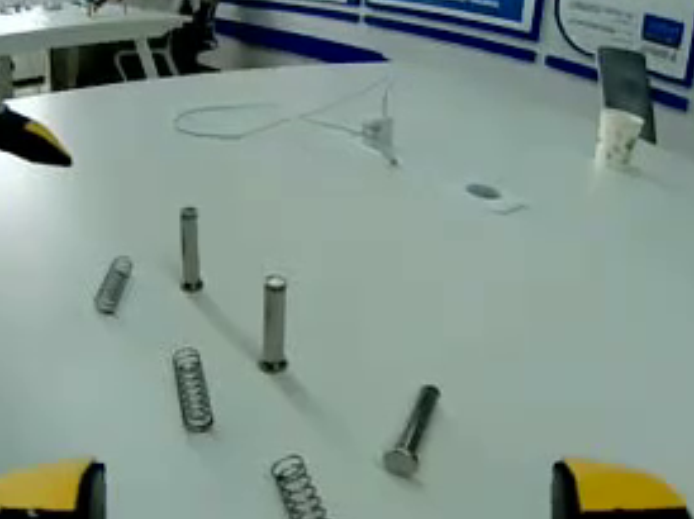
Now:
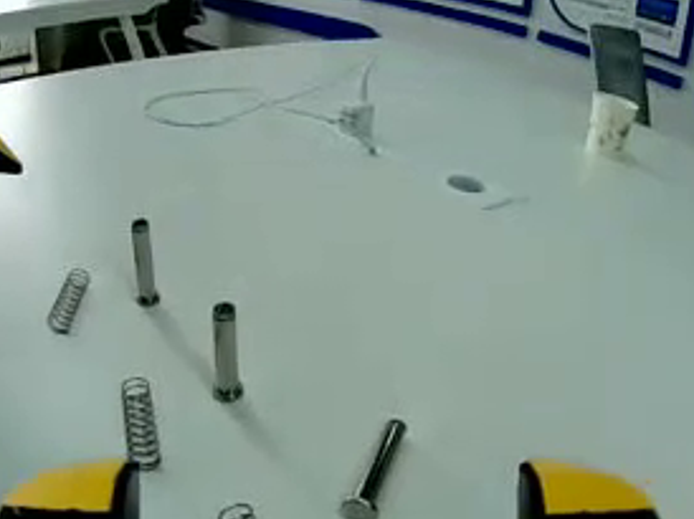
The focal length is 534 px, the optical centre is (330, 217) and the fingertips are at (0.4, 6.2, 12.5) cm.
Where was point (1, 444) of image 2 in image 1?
[47, 414]
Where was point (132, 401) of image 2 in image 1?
[183, 370]
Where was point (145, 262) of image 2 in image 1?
[191, 248]
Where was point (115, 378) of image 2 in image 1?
[164, 351]
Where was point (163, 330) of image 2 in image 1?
[206, 312]
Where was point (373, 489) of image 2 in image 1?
[414, 443]
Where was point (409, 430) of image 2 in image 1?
[441, 397]
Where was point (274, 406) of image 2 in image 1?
[316, 378]
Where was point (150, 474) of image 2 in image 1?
[202, 436]
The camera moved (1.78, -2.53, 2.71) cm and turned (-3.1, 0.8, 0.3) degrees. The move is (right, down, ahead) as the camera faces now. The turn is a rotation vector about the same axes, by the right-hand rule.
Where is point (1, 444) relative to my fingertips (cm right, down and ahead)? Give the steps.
Same point in image 1: (47, 414)
Lens distortion: too large to triangulate
Estimated depth ≈ 21.4 cm
Right of the camera ≈ -16.6 cm
Down from the camera ≈ 11.4 cm
Offset = (right, down, depth) - fingertips = (-16.6, 11.4, 21.4) - (0.4, 6.2, 12.5) = (-17.0, 5.2, 8.9) cm
Would the fingertips close on that exact spot? no
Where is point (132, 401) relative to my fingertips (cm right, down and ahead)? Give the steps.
Same point in image 1: (183, 370)
Lens distortion: too large to triangulate
Estimated depth ≈ 25.4 cm
Right of the camera ≈ -10.3 cm
Down from the camera ≈ 9.6 cm
Offset = (right, down, depth) - fingertips = (-10.3, 9.6, 25.4) - (0.4, 6.2, 12.5) = (-10.7, 3.4, 12.9) cm
Would the fingertips close on that exact spot? no
